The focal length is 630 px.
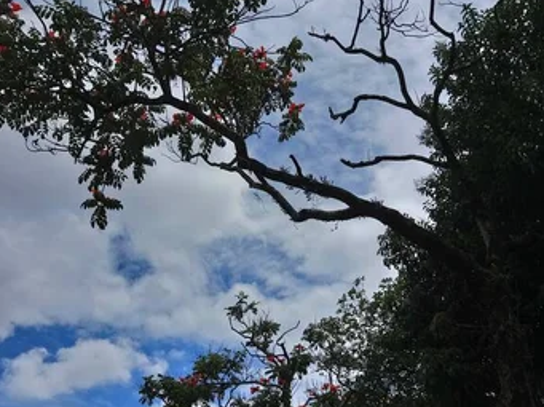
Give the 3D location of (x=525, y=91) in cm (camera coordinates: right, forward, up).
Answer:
(411, 1032, 181)

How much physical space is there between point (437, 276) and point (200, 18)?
304 inches

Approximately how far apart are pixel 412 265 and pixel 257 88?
6.28m

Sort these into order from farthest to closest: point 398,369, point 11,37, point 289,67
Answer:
point 398,369 > point 289,67 > point 11,37

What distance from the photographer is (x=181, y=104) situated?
8823 millimetres

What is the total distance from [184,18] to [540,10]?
580 cm

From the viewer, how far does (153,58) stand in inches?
333

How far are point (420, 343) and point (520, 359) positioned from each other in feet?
17.6

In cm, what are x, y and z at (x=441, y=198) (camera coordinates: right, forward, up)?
(368, 1380, 10)

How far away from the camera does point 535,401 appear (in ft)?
27.1

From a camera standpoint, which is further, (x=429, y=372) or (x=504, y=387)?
(x=429, y=372)

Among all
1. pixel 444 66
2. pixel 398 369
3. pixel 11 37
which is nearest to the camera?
pixel 11 37

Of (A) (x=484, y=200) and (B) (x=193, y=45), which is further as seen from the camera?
(A) (x=484, y=200)

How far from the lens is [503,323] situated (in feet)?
28.9

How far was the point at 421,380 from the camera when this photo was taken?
12.6 m

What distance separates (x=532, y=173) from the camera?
434 inches

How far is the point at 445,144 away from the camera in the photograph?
936 cm

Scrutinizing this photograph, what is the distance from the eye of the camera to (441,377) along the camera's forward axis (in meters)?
12.2

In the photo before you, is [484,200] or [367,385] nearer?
[484,200]

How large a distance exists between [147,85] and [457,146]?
6.25 m

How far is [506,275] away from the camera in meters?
9.46

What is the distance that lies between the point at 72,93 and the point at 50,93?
311 millimetres

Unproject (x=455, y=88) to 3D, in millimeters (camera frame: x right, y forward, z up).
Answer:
(3304, 11481, 2064)
